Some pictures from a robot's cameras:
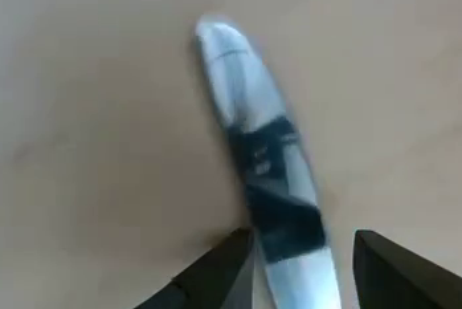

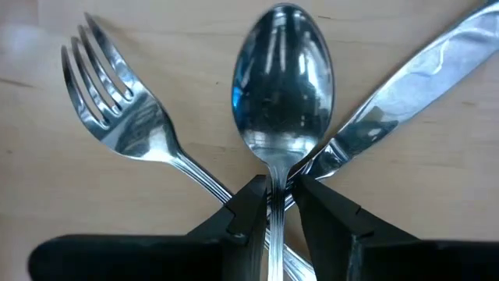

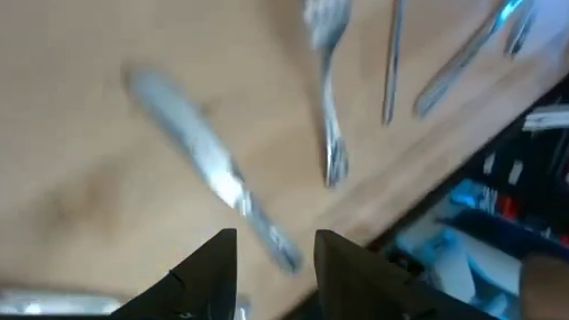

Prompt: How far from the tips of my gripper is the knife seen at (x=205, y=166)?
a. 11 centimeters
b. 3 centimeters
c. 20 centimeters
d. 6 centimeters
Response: a.

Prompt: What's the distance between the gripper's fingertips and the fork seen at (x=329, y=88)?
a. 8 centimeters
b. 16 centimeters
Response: b.

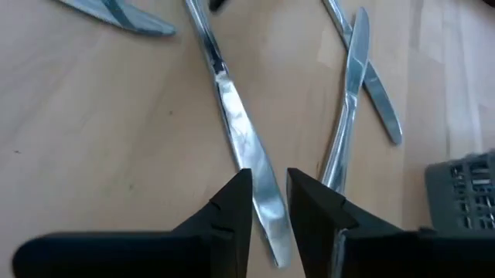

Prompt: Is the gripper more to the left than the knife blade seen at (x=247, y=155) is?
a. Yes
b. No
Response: b.

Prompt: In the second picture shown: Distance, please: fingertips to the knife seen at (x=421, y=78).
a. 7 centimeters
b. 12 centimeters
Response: a.

